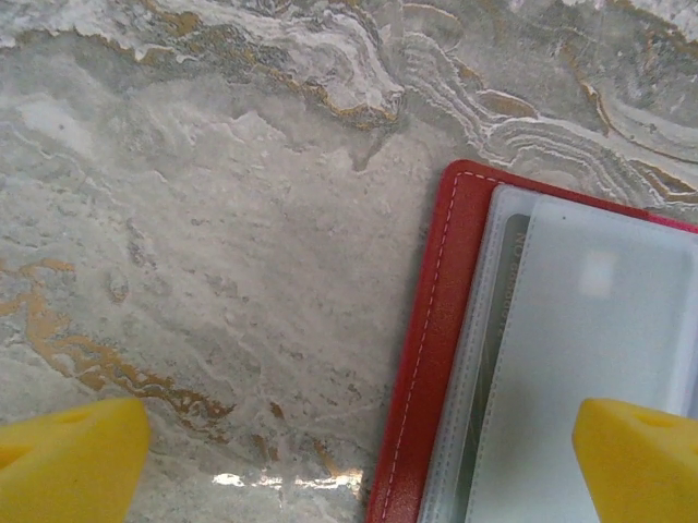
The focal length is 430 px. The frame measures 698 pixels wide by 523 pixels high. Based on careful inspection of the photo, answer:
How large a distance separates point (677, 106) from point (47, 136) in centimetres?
16.1

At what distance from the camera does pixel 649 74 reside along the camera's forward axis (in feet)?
0.38

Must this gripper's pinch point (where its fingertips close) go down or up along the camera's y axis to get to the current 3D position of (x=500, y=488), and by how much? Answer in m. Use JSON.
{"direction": "down", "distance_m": 0.026}

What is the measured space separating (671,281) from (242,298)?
0.12 metres

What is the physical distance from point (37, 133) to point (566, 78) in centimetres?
13.0

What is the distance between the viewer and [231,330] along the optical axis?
102 mm

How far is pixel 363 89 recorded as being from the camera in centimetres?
10.5

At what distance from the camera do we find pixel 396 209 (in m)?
0.11

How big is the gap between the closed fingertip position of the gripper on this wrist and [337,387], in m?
0.01

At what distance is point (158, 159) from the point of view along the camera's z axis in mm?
98

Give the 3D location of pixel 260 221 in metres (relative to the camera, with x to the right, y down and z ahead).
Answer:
(-0.022, -0.010, 0.102)

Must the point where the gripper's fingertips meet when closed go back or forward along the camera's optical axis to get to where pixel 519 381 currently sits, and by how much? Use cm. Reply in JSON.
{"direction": "forward", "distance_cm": 2.1}

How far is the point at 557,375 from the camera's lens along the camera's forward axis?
0.378 ft

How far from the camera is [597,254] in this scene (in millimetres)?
114

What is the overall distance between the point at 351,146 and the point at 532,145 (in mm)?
48

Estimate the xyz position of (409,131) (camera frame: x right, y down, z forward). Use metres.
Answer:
(0.014, -0.033, 0.107)

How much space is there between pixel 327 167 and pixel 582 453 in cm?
8.6

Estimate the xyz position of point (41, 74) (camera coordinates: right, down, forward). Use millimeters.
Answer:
(-69, -42, 94)

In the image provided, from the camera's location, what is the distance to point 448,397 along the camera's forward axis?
110 mm

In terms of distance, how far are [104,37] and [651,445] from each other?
135mm

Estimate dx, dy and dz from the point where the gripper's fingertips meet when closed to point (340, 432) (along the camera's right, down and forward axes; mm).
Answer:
(-5, 8, 14)

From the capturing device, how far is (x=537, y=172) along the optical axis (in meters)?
0.11
